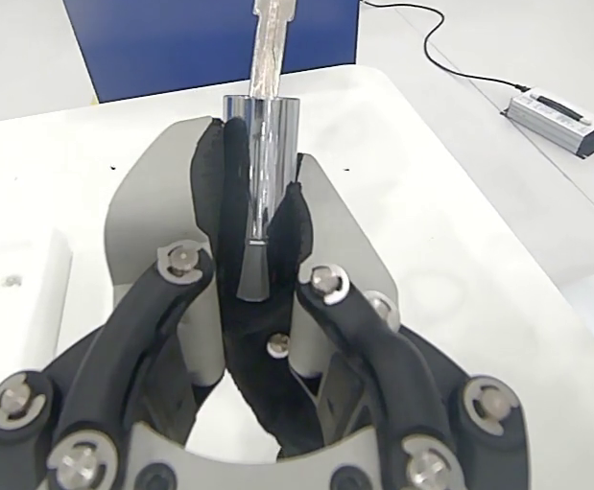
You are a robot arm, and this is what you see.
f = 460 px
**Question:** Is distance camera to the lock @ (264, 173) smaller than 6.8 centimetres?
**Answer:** no

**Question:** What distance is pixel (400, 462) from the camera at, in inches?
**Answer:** Pixel (400, 462) sits about 2.7 inches away.

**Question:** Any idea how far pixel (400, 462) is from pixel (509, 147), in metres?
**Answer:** Roughly 1.559 metres.

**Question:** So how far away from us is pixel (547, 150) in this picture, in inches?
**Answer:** Its depth is about 56.2 inches.

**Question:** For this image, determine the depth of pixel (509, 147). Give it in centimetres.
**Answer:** That's 144.7 centimetres.

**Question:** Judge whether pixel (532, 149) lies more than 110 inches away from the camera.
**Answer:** no

